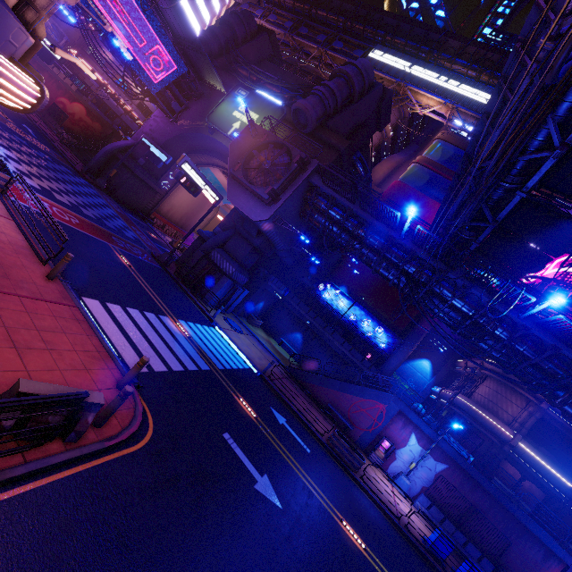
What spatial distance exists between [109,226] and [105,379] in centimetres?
1713

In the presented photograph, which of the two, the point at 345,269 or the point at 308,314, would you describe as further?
the point at 345,269

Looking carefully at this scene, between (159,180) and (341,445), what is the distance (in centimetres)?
3387

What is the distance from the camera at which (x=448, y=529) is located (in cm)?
1861

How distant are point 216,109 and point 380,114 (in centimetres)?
1747

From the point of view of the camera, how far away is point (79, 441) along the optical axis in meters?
5.70

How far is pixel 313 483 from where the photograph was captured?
11.9m

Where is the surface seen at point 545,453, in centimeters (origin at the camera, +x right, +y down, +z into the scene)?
(2101, 1356, 2314)

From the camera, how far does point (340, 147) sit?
84.2 ft

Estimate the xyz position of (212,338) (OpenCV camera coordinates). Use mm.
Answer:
(-4528, 3211, 17562)

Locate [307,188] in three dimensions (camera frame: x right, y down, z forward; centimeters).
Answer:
(164, -734, 2144)

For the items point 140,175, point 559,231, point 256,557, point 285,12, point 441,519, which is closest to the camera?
point 256,557

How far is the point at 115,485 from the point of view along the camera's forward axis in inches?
226

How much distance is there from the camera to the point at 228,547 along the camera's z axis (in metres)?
6.49

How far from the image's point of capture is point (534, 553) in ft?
58.0

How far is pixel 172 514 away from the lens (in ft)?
20.2

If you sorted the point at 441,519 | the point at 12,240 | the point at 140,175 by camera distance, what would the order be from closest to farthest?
1. the point at 12,240
2. the point at 441,519
3. the point at 140,175

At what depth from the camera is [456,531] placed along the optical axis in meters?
18.5

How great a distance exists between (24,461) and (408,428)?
884 inches

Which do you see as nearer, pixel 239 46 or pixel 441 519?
pixel 441 519

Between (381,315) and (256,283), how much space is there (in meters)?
18.0

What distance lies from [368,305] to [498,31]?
79.9 m

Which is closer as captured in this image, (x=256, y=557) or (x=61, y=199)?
(x=256, y=557)
